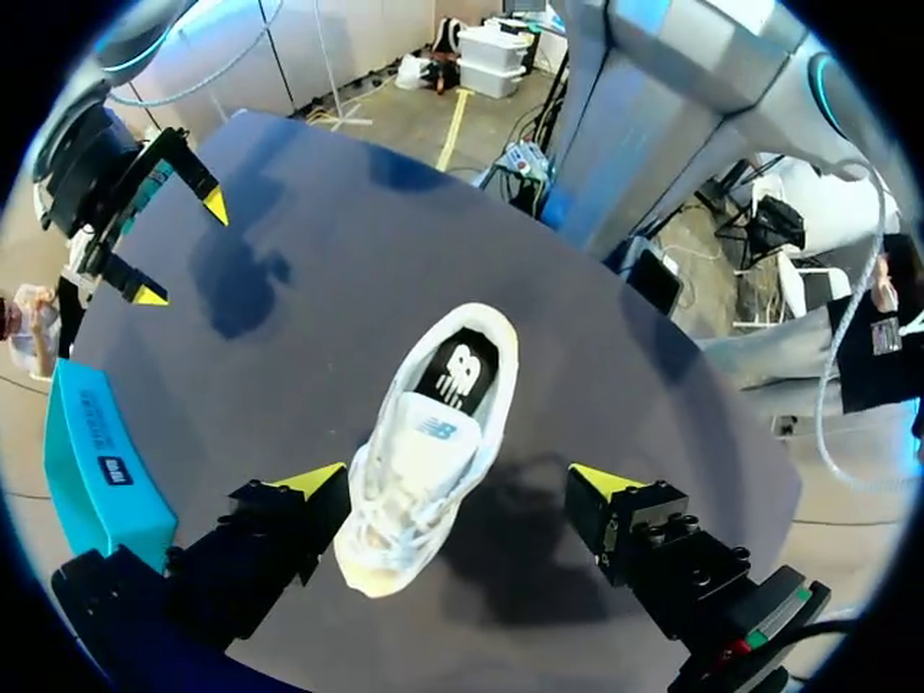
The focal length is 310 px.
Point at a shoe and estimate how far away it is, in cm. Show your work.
Location: (430, 448)
Edges: (375, 424), (481, 478)
Size in pixels = sqrt((481 - 375)^2 + (478 - 424)^2) = 119 px
Real size ≈ 8.5 cm
Depth = focal length * real size / size in pixels = 310 * 8.5 / 119 = 22.1 cm
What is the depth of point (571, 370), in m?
0.325
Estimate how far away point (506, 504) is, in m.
0.287
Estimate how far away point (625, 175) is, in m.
0.451
